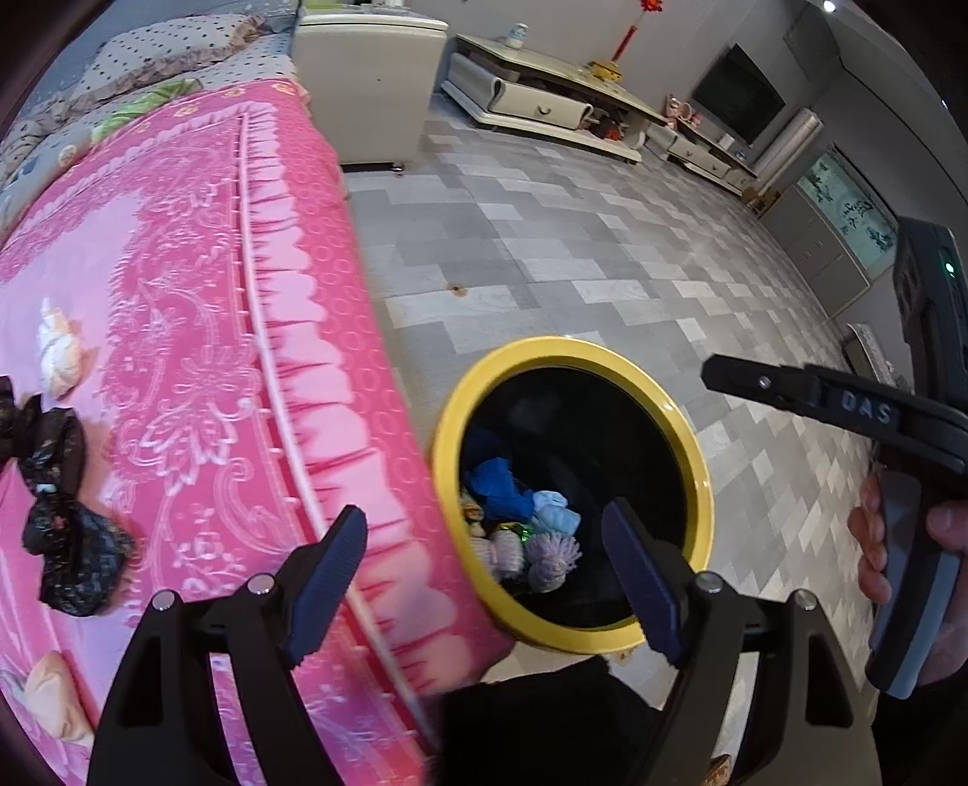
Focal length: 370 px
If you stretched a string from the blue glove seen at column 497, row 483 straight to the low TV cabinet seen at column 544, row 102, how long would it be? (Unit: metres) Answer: 1.984 metres.
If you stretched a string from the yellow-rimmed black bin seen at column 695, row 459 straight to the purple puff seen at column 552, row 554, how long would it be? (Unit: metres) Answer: 0.187 metres.
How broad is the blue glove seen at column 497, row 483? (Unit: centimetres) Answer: 5.6 centimetres.
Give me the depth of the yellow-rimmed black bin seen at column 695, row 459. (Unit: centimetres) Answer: 33.3 centimetres.
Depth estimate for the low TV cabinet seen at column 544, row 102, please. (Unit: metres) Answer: 1.425 metres.
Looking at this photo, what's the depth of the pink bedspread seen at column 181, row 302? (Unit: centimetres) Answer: 18.1 centimetres.
